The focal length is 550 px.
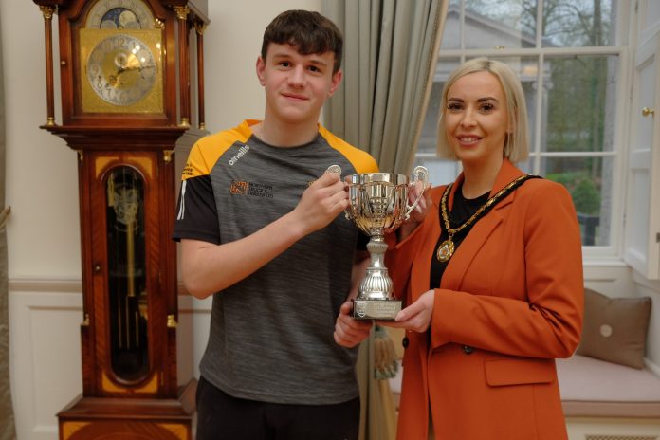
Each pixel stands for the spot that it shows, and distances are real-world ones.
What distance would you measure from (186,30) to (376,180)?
1.28 m

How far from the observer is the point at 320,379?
134cm

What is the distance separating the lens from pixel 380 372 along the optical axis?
2209mm

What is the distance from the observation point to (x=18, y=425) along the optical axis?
276cm

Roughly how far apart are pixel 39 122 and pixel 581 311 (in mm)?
2474

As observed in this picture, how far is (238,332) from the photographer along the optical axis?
135 centimetres

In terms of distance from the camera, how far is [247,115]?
102 inches

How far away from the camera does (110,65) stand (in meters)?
2.15

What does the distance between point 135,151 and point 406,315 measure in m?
1.41

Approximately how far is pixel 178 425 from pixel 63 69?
4.84ft

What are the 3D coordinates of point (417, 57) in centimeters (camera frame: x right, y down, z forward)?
(37, -68, 232)

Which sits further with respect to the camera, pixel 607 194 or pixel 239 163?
pixel 607 194

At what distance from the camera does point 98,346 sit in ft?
7.53

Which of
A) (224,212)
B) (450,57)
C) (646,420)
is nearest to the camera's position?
(224,212)

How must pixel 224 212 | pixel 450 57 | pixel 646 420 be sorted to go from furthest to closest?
1. pixel 450 57
2. pixel 646 420
3. pixel 224 212

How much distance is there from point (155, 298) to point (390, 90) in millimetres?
1299

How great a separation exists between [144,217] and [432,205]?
1.27 m

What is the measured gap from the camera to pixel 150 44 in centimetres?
213

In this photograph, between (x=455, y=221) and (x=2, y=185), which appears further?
(x=2, y=185)

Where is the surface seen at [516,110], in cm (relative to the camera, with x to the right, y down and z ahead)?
(46, -27, 135)

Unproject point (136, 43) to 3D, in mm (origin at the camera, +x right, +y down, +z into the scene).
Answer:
(-750, -684, 2141)

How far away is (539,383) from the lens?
1262 millimetres

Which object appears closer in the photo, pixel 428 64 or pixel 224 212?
pixel 224 212
